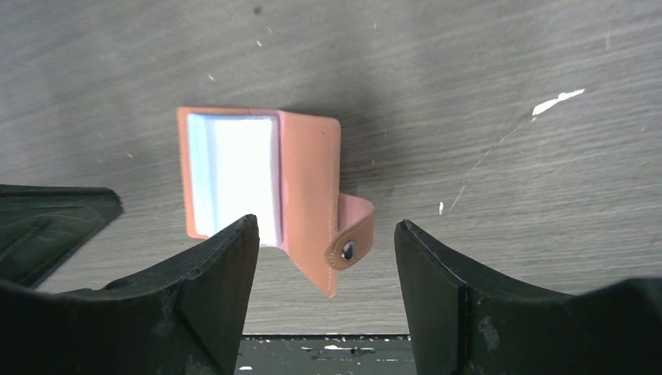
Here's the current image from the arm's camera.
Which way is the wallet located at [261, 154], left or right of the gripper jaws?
left
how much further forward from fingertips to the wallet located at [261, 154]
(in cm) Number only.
8.9
